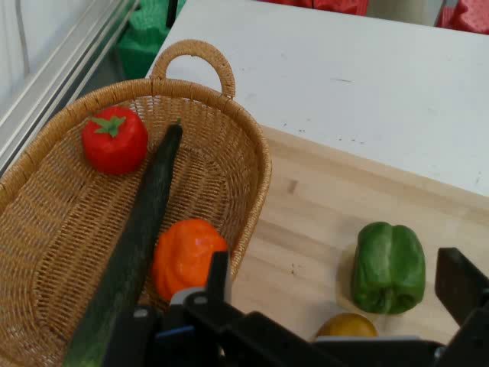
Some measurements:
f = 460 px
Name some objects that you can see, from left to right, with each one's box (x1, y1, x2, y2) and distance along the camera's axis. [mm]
1. wicker basket: [0, 41, 271, 367]; 522 mm
2. green cucumber: [63, 125, 183, 367]; 413 mm
3. red tomato: [82, 106, 148, 174]; 512 mm
4. orange bell pepper: [152, 219, 228, 300]; 429 mm
5. yellow round fruit: [318, 313, 378, 337]; 421 mm
6. green bell pepper: [351, 222, 426, 314]; 432 mm

